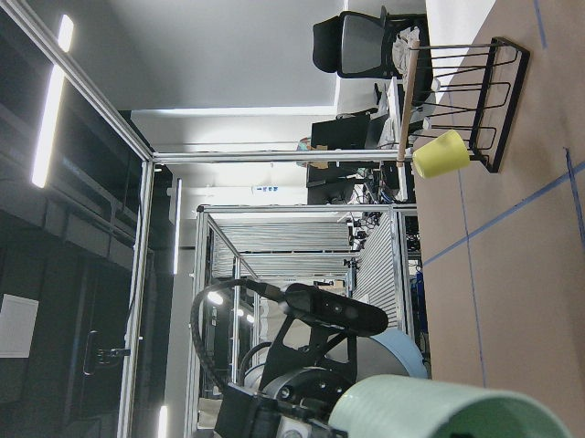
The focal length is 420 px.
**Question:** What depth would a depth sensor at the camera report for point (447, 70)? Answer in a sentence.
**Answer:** Its depth is about 110.0 centimeters.

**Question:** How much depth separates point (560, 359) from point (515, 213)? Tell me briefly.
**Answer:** Roughly 12.6 centimeters farther from the camera.

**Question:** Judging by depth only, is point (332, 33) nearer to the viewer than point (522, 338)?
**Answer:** No.

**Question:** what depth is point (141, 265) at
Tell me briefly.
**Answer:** Somewhere near 134.9 centimeters.

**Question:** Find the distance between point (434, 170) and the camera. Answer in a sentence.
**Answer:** I'd say 77.6 centimeters.

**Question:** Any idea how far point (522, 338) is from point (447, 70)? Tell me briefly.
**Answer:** Around 69.7 centimeters.

